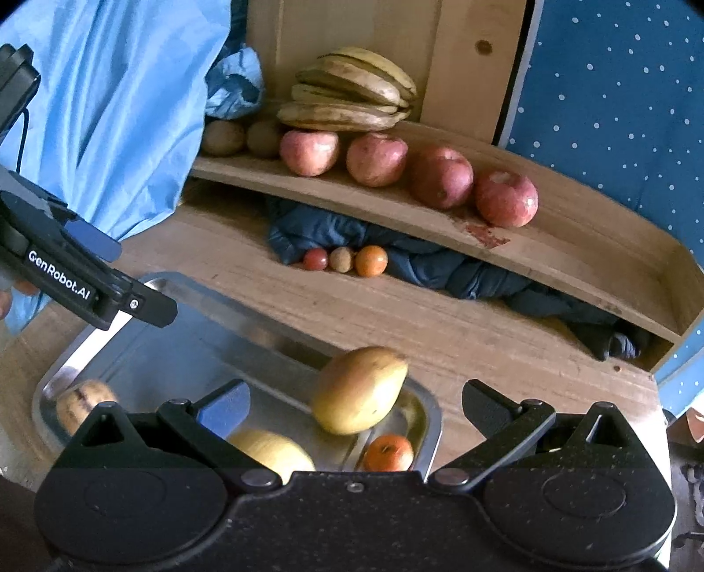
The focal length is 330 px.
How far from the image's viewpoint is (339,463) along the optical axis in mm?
200

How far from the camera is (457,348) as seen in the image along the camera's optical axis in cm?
28.4

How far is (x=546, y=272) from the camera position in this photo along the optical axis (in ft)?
0.899

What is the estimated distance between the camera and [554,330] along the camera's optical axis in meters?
0.311

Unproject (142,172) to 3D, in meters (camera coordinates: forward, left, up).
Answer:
(0.293, 0.238, 0.146)

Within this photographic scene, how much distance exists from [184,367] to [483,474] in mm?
242

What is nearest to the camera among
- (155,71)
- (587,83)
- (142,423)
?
(142,423)

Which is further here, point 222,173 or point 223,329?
point 222,173

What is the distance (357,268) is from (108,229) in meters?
0.289

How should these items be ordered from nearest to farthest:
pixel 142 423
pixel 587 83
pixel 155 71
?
pixel 142 423 → pixel 587 83 → pixel 155 71

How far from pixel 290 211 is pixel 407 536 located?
0.337 m

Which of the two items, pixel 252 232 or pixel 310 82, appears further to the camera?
pixel 252 232

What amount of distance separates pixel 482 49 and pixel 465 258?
0.234 m

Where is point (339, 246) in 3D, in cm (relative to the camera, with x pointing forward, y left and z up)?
(34.2, 1.7, 5.9)

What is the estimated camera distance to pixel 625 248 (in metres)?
0.302

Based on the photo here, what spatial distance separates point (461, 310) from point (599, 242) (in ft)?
0.673

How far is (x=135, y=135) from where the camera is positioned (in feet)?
0.921

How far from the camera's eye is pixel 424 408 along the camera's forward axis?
0.733 feet

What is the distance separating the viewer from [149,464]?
2.06 inches

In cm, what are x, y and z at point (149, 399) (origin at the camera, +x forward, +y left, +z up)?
(20.9, 15.7, -7.4)

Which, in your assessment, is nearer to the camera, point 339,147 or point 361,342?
point 361,342

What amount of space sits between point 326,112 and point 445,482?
1.046 feet

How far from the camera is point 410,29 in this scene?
26.7 centimetres
